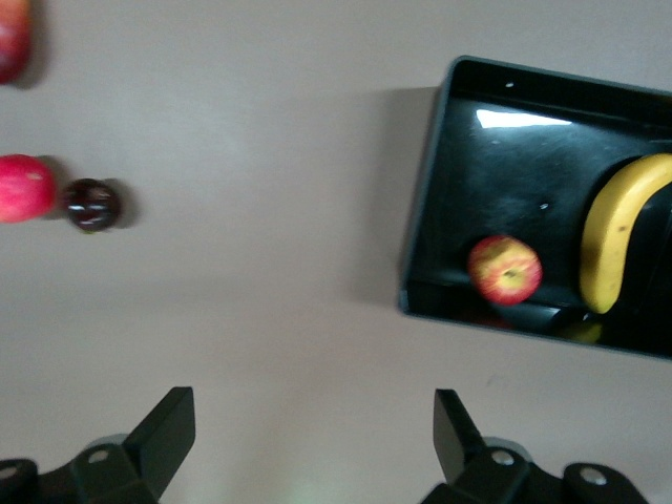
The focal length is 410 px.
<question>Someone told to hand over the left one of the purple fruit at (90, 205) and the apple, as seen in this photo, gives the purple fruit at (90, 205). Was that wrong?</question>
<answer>No</answer>
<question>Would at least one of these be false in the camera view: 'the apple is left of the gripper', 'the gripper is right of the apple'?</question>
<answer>Yes</answer>
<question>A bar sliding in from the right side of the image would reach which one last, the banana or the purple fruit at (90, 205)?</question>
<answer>The purple fruit</answer>
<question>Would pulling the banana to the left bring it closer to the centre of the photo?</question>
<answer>Yes</answer>
